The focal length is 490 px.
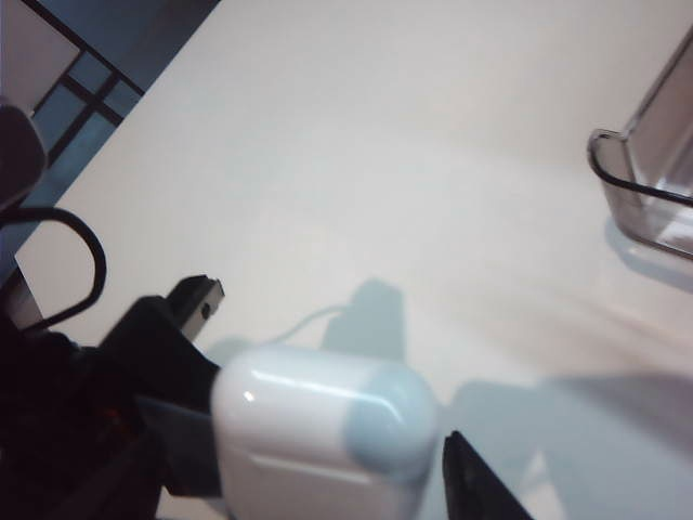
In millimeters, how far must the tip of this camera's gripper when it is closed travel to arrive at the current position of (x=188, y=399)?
47

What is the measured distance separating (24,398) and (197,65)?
564mm

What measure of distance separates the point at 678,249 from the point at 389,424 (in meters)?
0.136

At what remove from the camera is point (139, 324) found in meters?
0.137

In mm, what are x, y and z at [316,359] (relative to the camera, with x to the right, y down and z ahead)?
(-7, 19, 94)

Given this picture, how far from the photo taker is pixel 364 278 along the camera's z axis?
30.8cm

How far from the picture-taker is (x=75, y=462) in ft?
0.407

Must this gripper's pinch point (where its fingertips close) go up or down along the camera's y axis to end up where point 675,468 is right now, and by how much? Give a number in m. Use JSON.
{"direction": "down", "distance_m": 0.042}

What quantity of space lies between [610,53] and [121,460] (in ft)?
1.051

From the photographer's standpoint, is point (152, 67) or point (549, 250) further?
point (152, 67)

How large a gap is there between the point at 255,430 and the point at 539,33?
0.332m

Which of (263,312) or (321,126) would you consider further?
(321,126)

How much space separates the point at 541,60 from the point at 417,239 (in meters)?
0.142

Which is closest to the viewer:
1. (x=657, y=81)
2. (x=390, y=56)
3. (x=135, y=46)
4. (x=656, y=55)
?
(x=657, y=81)

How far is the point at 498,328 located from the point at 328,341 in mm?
103

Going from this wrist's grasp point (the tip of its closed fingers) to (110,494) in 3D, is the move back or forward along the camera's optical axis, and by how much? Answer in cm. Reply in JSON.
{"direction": "back", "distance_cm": 1.7}

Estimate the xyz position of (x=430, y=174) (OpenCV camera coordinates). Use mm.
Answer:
(51, -54, 321)

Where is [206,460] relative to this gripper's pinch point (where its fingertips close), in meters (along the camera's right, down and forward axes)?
(-0.031, 0.019, 0.041)

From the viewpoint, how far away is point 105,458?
0.134m

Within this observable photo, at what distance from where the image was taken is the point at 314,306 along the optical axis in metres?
0.318

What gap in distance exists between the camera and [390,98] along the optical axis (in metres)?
0.381

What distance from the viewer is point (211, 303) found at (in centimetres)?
19.1

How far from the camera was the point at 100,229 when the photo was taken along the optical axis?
53.7 cm

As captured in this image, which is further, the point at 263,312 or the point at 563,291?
the point at 263,312

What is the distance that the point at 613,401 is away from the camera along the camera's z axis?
0.206 m

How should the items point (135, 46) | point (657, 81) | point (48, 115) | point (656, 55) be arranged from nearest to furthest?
1. point (657, 81)
2. point (656, 55)
3. point (48, 115)
4. point (135, 46)

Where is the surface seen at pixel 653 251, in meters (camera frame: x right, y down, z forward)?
(0.137, -0.003, 0.225)
